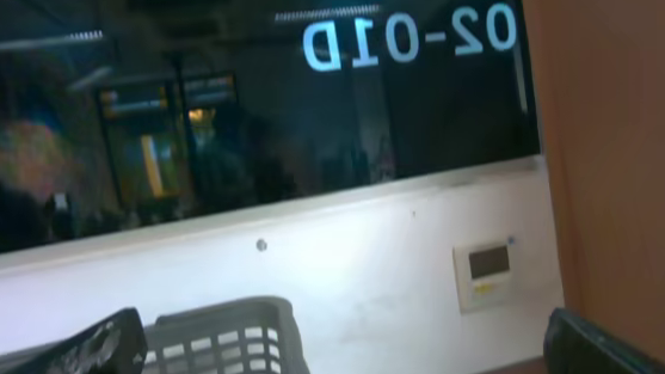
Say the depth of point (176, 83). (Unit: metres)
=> around 0.653 metres
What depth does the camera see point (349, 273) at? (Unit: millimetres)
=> around 684 millimetres
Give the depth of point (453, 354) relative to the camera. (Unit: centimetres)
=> around 72.1 centimetres
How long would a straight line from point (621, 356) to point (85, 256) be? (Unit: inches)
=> around 28.5 inches
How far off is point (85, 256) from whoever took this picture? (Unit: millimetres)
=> around 632 millimetres
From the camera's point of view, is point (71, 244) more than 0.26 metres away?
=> yes
